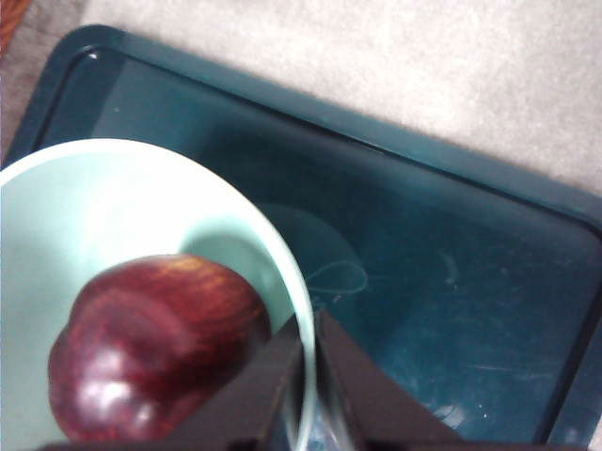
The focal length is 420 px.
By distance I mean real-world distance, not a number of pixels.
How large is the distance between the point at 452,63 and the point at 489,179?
50 millimetres

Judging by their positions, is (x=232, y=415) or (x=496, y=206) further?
(x=496, y=206)

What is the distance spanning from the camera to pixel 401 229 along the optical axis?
0.541ft

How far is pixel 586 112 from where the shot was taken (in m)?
0.157

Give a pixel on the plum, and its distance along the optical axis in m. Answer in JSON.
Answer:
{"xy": [154, 347], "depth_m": 0.112}

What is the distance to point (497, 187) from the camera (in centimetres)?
15.6

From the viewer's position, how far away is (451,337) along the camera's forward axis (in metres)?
0.157

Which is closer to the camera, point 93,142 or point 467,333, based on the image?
point 93,142

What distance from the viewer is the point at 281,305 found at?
0.474ft

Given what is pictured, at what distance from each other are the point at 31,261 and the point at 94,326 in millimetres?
54

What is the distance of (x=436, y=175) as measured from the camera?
16.4 centimetres

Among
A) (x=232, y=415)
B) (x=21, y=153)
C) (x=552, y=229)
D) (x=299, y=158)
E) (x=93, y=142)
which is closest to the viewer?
(x=232, y=415)

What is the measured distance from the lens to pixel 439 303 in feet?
0.523

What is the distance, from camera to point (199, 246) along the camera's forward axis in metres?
0.158

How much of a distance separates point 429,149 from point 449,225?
30 millimetres

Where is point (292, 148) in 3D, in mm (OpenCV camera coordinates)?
(-7, -32, 177)

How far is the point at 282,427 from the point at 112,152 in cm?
8.9

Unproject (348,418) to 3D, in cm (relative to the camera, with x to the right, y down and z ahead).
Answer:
(0.7, 3.5, 7.6)
